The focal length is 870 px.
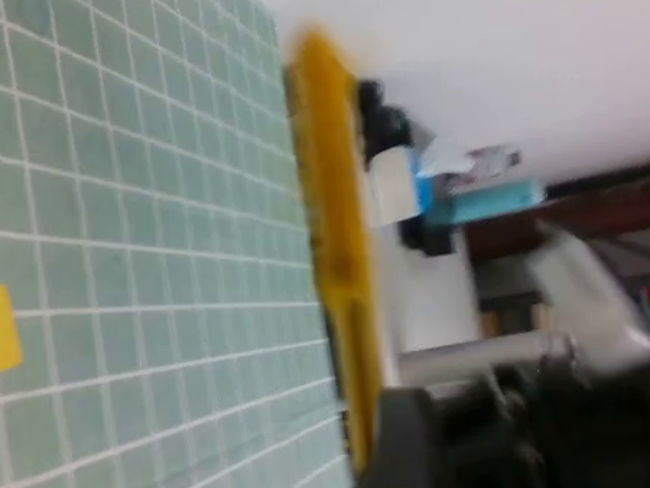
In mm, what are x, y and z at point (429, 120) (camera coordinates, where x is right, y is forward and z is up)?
(176, 1474, 209)

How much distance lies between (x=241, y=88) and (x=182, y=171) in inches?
8.06

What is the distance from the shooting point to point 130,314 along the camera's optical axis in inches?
22.25

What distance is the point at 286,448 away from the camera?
0.77 m

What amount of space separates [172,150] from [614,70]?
934 millimetres

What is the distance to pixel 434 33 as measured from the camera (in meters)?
1.09

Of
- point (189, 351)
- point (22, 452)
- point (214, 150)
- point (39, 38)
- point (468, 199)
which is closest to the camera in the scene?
point (22, 452)

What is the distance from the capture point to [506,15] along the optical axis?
3.552 feet

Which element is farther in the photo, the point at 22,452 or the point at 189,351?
the point at 189,351

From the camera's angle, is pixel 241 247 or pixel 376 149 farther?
pixel 376 149

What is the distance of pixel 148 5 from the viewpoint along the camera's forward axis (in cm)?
70.8

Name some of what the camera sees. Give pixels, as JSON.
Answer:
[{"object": "brush", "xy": [332, 240]}]

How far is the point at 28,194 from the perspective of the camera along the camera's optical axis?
491 mm

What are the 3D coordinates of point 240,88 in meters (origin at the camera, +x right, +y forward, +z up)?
(-0.084, 0.868, 0.156)

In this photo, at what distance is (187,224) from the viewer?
2.231ft

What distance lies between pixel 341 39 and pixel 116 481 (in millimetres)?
689

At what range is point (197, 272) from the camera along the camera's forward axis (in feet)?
2.22

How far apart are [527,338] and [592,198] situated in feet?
4.92
